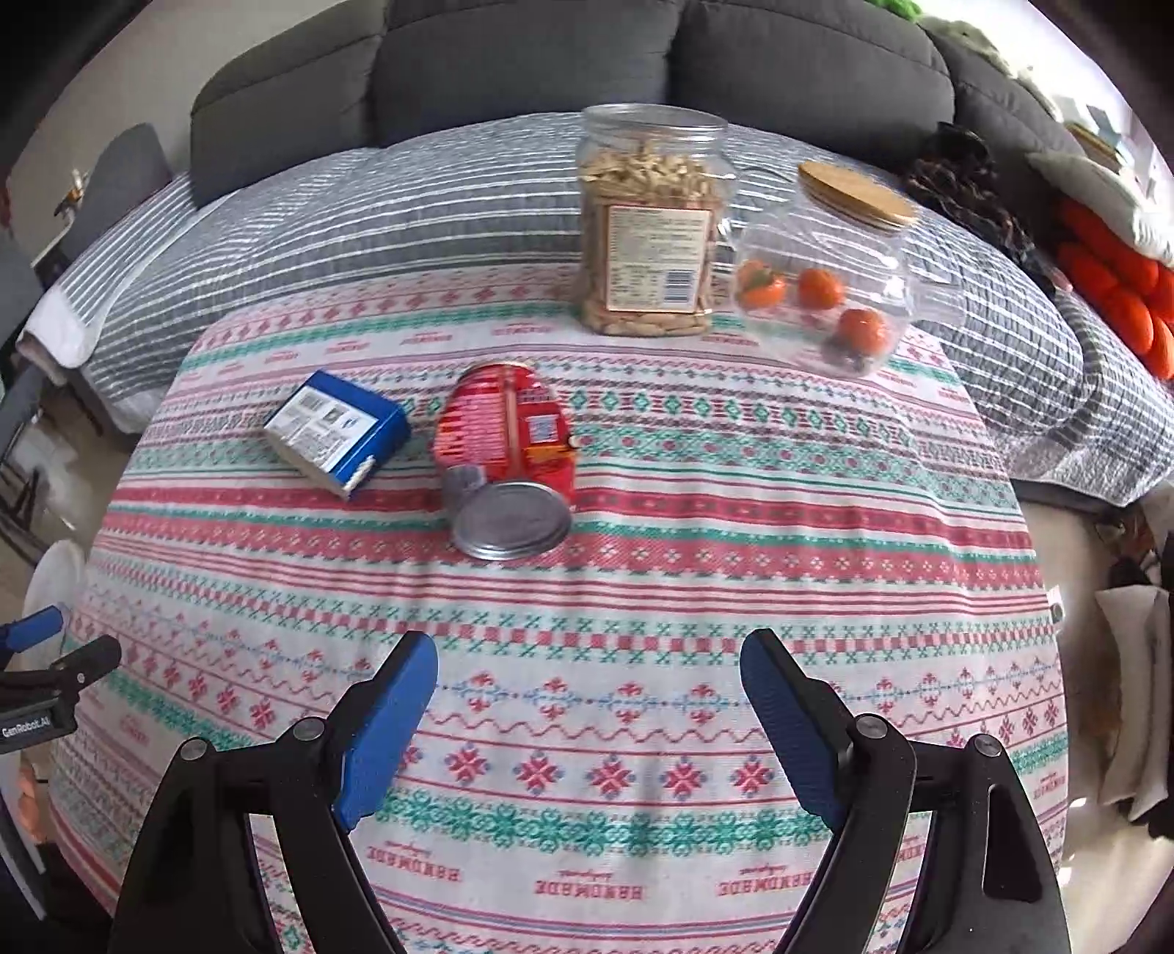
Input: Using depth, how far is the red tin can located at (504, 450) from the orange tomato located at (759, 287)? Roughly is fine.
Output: Roughly 23 centimetres in a straight line.
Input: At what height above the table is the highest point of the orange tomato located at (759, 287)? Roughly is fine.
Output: It reaches 3 centimetres.
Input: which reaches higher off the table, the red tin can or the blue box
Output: It's the red tin can.
